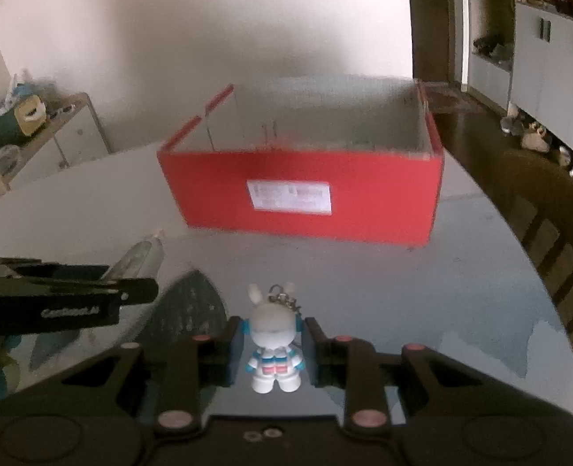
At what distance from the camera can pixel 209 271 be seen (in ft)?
1.068

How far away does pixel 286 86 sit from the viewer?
1.408 ft

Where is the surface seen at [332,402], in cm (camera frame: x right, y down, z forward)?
(3.4, 12.1, 21.2)

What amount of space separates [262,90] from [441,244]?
0.316 m

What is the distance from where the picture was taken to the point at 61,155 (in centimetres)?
87.6

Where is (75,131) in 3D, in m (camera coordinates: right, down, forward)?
(-0.745, -0.372, 0.959)

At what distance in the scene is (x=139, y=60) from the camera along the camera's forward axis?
3.276 ft

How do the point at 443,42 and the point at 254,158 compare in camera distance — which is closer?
the point at 254,158

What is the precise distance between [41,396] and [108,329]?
26.6 cm

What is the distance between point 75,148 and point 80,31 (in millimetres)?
462

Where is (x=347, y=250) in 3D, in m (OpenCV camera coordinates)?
(0.060, 0.017, 0.319)

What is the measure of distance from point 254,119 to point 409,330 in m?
0.370

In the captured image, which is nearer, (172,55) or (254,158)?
(254,158)

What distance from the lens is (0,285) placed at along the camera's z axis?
103mm

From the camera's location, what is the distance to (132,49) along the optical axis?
963 millimetres

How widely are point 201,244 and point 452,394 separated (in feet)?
1.057

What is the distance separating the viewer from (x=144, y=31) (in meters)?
0.925

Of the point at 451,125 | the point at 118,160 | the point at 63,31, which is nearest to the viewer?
the point at 118,160

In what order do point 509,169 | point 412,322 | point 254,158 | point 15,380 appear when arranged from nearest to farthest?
point 15,380 → point 412,322 → point 254,158 → point 509,169

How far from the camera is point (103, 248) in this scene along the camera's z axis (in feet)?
1.256

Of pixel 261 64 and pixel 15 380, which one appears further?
pixel 261 64

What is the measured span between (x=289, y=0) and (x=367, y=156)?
0.983m

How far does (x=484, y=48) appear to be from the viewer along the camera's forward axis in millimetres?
2004
